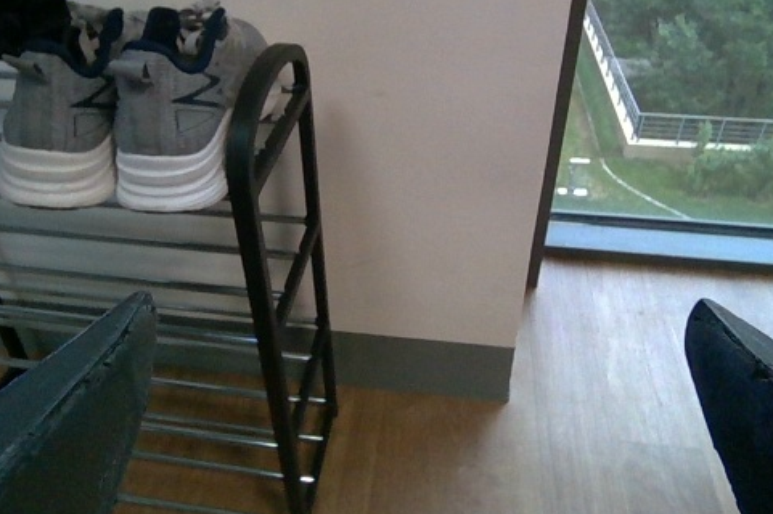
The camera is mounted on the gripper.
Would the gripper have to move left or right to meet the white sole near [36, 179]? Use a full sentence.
To line up with the white sole near [36, 179], the gripper must shift left.
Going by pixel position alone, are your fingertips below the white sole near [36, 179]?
Yes.
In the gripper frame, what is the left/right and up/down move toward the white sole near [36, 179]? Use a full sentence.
The in-plane displacement from the gripper axis to the white sole near [36, 179] amounts to 237 millimetres left and 153 millimetres down.
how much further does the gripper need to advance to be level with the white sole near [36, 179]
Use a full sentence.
The axial distance from the jaws to the white sole near [36, 179] is 298 millimetres.
